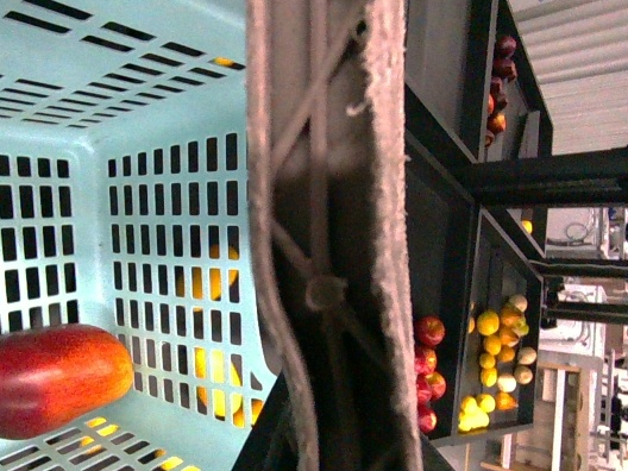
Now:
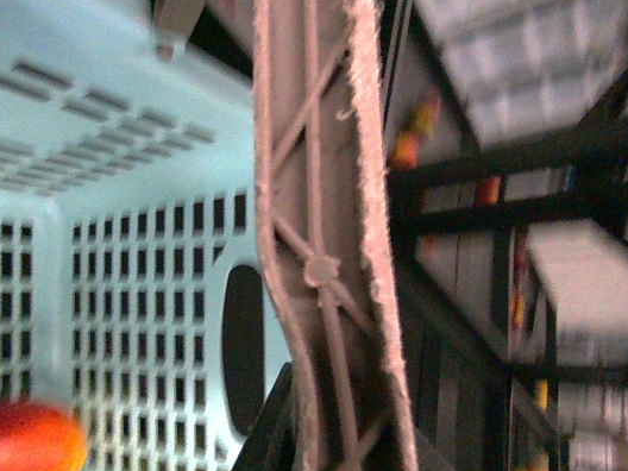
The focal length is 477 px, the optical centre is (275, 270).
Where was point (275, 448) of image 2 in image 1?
on the gripper
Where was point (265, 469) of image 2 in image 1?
on the gripper
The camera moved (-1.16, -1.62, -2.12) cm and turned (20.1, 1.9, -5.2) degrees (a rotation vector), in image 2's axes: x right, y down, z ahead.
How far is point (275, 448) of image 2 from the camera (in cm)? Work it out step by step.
Same point in image 1: it moves with the camera, so can't triangulate
Depth by eye ≈ 7.5 cm
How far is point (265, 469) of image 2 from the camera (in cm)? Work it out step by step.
Same point in image 1: it moves with the camera, so can't triangulate
Depth by eye ≈ 7.1 cm
